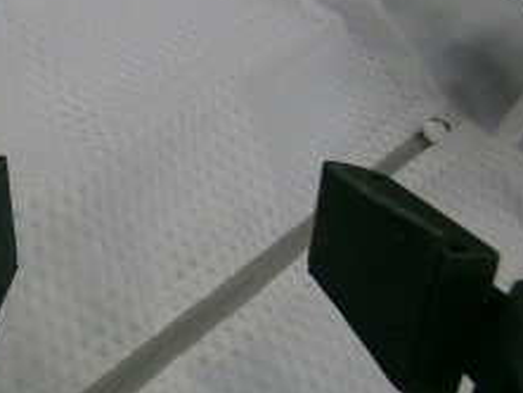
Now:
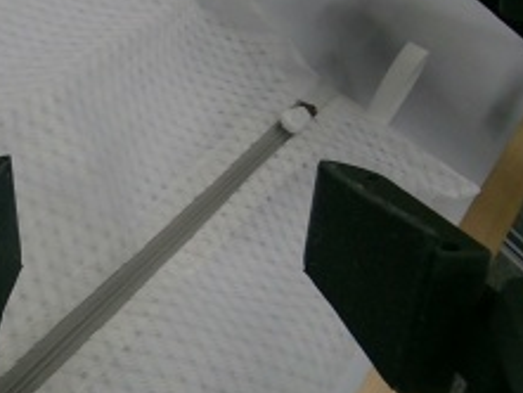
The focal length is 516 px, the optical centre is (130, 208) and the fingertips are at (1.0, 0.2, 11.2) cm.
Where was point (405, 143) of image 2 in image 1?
out of view
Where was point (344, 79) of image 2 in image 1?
[468, 107]
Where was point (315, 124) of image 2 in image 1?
[451, 138]
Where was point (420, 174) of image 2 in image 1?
out of view
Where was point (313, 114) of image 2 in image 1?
[448, 130]
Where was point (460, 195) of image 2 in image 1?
out of view
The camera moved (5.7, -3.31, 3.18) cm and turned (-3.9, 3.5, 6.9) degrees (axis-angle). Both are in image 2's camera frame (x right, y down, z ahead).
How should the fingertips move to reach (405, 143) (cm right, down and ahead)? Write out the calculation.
Same point in image 1: out of view, so can't triangulate
Estimated depth ≈ 24.1 cm
Right of the camera ≈ 13.0 cm
Down from the camera ≈ -3.1 cm
From the fingertips = (right, down, depth) - fingertips = (13.0, -3.1, 24.1) - (1.0, 0.2, 11.2) = (12.0, -3.3, 12.9) cm
Between the fingers? no
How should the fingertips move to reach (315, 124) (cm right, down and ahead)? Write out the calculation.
Same point in image 1: (451, 138)
Lens distortion: small
With the camera's turn undone = (451, 138) rotated by (3.9, -3.5, -6.9) degrees = (401, 69)
Parallax in x = 401 - 315 = 86 px
Pixels from centre = 401 - 130 = 271 px
Depth = (focal length · move right - pixels from centre · move ahead) / parallax = (516 · 5.7 - 271 · 3.18) / 86 = (2941.2 - 861.78) / 86 = 2079.42 / 86 = 24.2 cm
Right of the camera = (x - centre x) · depth / focal length = (315 - 130) · 24.2 / 516 = 8.7 cm
Down from the camera = (y - centre y) · depth / focal length = (124 - 208) · 24.2 / 516 = -3.9 cm
From the fingertips = (right, down, depth) - fingertips = (8.7, -3.9, 24.2) - (1.0, 0.2, 11.2) = (7.7, -4.1, 13.0) cm
Between the fingers? no
